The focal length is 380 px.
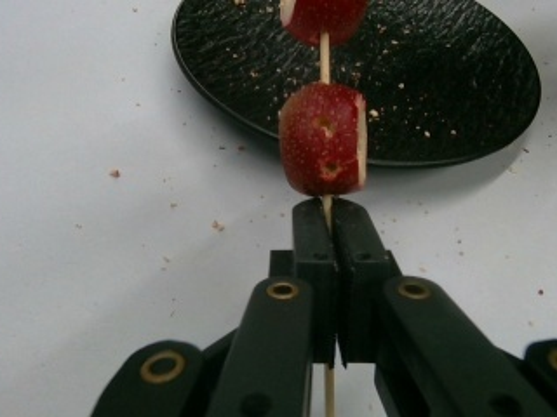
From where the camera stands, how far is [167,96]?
0.205 meters

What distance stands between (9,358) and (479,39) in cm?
29.0

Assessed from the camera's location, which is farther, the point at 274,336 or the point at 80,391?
the point at 80,391

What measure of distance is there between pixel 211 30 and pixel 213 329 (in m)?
0.166

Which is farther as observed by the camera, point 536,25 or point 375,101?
point 536,25

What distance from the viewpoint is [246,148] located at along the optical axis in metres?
0.187

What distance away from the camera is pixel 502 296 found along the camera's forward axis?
0.493 feet

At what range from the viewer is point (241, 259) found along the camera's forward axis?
151 millimetres

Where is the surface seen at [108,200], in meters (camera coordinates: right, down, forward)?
(-0.073, -0.003, 0.163)

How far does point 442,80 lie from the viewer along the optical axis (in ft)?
0.715

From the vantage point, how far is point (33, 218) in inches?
6.12

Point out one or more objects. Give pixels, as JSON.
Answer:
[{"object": "thin wooden skewer", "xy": [324, 56]}]

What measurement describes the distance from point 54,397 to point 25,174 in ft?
0.321

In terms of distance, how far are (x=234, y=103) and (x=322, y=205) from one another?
0.308 ft

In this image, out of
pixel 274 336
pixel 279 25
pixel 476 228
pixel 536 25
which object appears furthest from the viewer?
pixel 536 25

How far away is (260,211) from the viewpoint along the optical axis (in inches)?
6.53

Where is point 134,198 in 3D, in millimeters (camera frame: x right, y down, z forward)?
(-62, -4, 164)

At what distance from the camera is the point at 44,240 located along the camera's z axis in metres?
0.150
